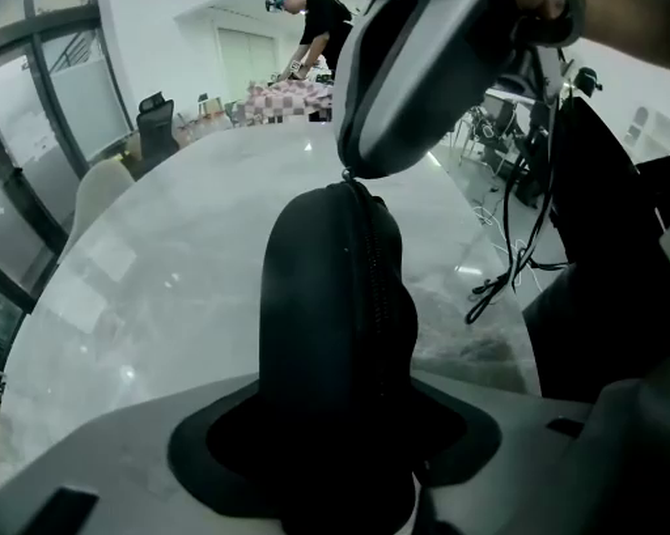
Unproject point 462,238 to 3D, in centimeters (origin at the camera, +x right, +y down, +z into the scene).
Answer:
(14.3, -3.3, 19.9)

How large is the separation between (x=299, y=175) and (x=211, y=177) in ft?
0.52

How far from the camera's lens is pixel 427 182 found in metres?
0.28

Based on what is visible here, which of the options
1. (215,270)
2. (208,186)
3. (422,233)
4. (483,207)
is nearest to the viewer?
(215,270)

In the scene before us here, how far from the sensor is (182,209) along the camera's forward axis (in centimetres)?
23.3

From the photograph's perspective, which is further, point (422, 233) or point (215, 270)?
point (422, 233)

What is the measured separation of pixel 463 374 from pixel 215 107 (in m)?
3.83

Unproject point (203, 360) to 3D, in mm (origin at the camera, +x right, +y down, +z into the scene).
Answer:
(-94, 66, 118)

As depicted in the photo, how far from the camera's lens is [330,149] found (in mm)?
351

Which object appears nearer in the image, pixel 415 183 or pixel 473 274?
pixel 473 274

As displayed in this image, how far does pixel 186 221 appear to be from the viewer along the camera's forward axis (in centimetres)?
21.5

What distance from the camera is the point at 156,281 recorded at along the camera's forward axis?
0.516 ft

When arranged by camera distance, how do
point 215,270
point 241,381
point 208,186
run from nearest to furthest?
point 241,381 → point 215,270 → point 208,186

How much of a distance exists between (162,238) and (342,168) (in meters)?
0.27

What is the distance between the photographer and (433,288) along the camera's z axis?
0.16m

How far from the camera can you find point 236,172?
0.30m

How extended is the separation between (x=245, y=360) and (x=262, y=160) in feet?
1.11

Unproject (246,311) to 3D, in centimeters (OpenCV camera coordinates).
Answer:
(-6.8, 3.4, 14.3)

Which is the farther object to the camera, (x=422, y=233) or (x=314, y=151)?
(x=314, y=151)

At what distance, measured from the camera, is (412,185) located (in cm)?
26.9

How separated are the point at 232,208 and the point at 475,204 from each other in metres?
2.00

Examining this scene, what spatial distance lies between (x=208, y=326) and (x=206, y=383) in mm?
44

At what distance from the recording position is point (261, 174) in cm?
28.4
